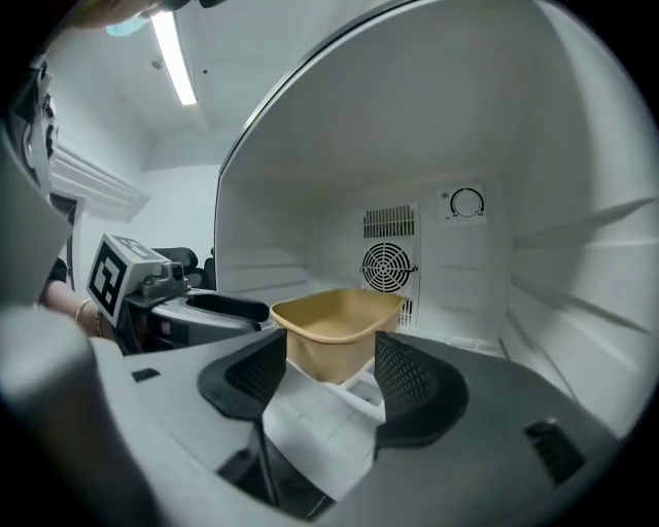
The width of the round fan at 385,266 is eight centimetres.
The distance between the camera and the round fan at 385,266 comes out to twenty-four centimetres.
